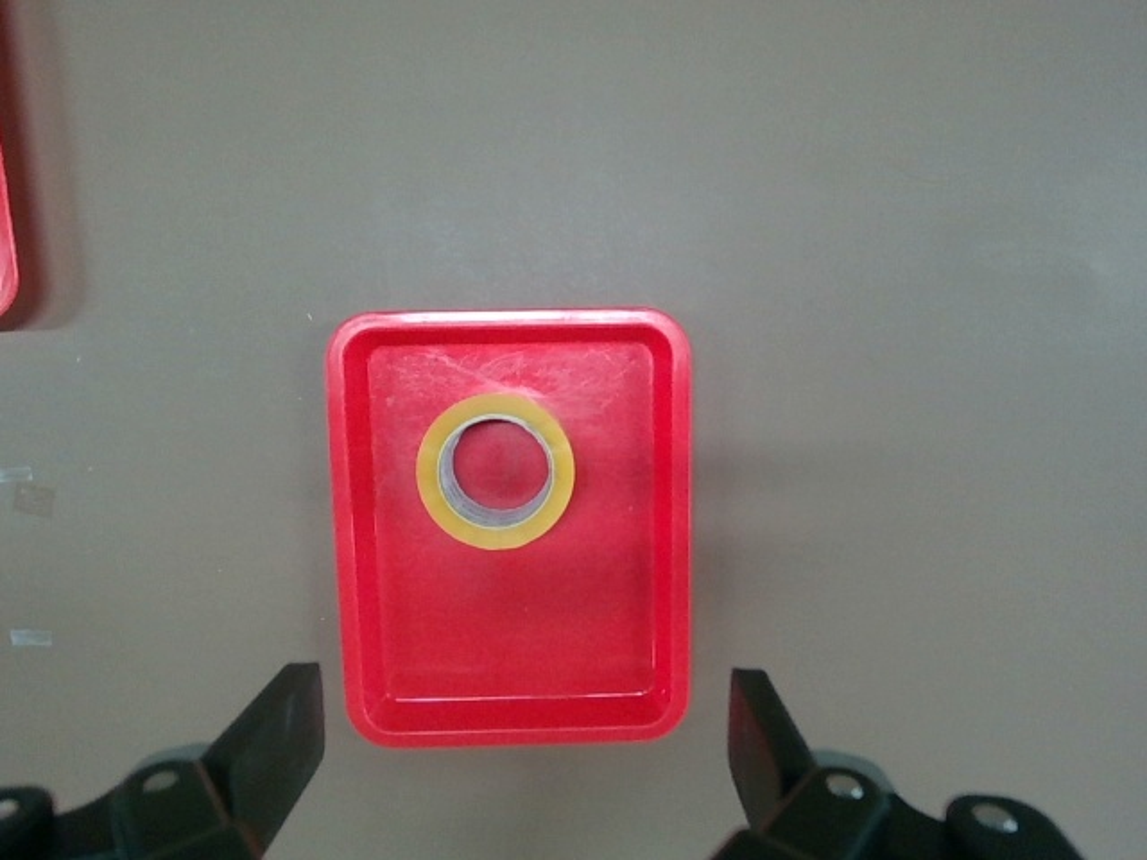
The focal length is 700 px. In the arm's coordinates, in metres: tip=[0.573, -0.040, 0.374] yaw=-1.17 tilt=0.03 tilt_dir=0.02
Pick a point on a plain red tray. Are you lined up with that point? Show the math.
Plain red tray: pixel (551, 640)
Going straight down, the gripper lands at: (552, 478)
Gap right in the picture ~ -0.004 m
Gap up in the picture ~ -0.140 m
Picture right, in the arm's axes = (cos(yaw), sin(yaw)) = (cos(-1.17), sin(-1.17)) = (0.390, -0.921)
Picture up, in the arm's axes = (-sin(yaw), cos(yaw)) = (0.921, 0.390)
Move = gap right * picture right + gap up * picture up = -0.004 * (0.390, -0.921) + (-0.140) * (0.921, 0.390) = (-0.131, -0.051) m
Target = tip + move = (0.573, -0.040) + (-0.131, -0.051) = (0.442, -0.091) m
Length of the move = sqrt((-0.131)**2 + (-0.051)**2) = 0.141 m
Lined up (within 0.02 m)? 0.141 >= 0.02, so no
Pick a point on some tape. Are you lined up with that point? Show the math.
Tape: pixel (484, 527)
Going straight down, the gripper lands at: (552, 478)
Gap right in the picture ~ -0.048 m
Gap up in the picture ~ -0.035 m
Picture right, in the arm's axes = (cos(yaw), sin(yaw)) = (cos(-1.17), sin(-1.17)) = (0.390, -0.921)
Picture up, in the arm's axes = (-sin(yaw), cos(yaw)) = (0.921, 0.390)
Move = gap right * picture right + gap up * picture up = -0.048 * (0.390, -0.921) + (-0.035) * (0.921, 0.390) = (-0.051, 0.031) m
Target = tip + move = (0.573, -0.040) + (-0.051, 0.031) = (0.522, -0.009) m
Length of the move = sqrt((-0.051)**2 + 0.031**2) = 0.060 m
Lined up (within 0.02 m)? 0.060 >= 0.02, so no
